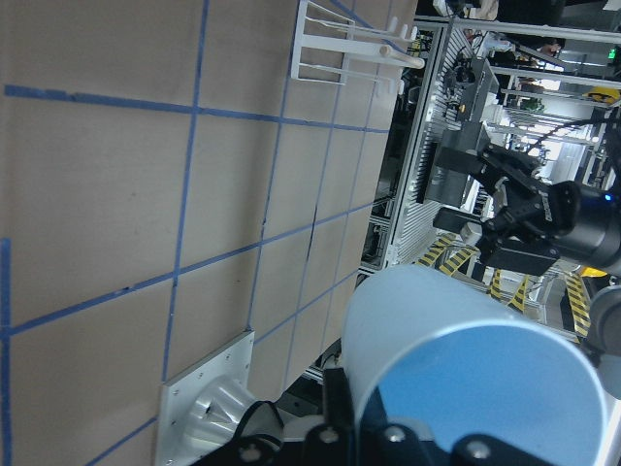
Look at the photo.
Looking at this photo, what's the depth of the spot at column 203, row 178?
66.8 centimetres from the camera.
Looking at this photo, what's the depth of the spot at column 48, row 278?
47.8 centimetres from the camera.
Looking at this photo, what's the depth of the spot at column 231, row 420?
80.1 centimetres from the camera.
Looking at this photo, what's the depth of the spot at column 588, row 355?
50.5 centimetres from the camera.
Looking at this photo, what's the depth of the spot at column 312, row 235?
112.1 centimetres from the camera.
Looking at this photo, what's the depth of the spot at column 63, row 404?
54.7 centimetres from the camera.
